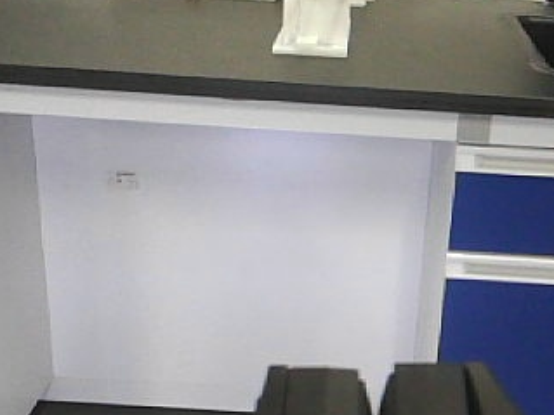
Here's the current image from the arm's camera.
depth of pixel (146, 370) Around 1.626 m
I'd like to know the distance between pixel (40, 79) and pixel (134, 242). Around 0.531 m
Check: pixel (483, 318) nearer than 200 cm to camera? Yes
